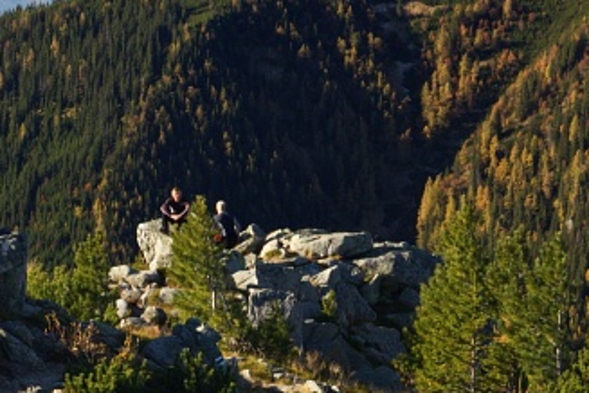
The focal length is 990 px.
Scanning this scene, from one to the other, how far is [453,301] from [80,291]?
1501 cm

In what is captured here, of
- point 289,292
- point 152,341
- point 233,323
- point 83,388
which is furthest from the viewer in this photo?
point 289,292

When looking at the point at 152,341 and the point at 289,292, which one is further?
the point at 289,292

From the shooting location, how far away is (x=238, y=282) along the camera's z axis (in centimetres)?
4696

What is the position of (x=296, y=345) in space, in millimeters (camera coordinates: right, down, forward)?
(31, 6194, 42307)

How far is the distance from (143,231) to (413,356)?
19.3 m

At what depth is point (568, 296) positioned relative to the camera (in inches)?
1586

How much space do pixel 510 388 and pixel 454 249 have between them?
5678 millimetres

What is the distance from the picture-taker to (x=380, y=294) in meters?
52.9

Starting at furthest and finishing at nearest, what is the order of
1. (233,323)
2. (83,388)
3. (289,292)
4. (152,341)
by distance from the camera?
1. (289,292)
2. (233,323)
3. (152,341)
4. (83,388)

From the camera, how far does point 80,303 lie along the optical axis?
4029 cm

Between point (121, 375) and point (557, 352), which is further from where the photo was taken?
point (557, 352)

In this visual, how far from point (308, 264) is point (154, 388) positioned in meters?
27.5

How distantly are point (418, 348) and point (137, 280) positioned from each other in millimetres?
15952

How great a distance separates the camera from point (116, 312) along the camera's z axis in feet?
145

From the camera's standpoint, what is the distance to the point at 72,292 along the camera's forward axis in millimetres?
41047

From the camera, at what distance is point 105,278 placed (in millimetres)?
49060

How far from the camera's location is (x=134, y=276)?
50.6 metres

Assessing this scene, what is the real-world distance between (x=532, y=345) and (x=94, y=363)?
18.9m

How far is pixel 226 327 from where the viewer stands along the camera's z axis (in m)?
38.5

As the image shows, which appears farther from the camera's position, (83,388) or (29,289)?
(29,289)

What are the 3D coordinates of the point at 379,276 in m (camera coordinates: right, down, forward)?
(4.40, 4.18, 53.09)

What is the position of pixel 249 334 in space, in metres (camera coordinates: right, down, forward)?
(-1.75, 5.24, 38.39)
